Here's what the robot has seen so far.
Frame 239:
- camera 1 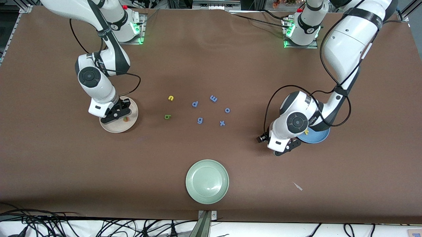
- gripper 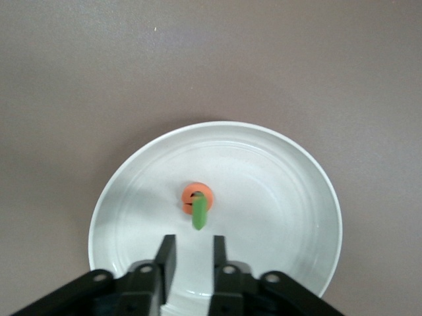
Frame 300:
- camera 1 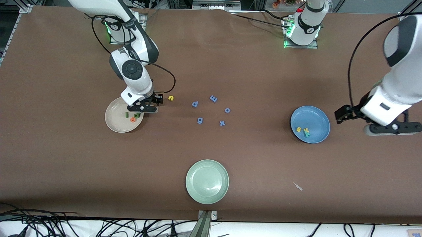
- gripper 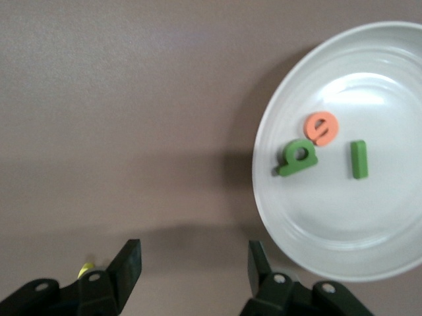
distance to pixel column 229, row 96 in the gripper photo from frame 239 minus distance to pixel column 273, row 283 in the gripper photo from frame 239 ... 10 cm
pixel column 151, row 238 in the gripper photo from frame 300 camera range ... 21 cm
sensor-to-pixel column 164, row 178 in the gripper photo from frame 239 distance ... 20 cm
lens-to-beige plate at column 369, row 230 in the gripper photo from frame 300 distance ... 23 cm
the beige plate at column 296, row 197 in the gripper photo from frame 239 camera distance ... 21 cm
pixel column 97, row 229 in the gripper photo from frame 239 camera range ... 20 cm
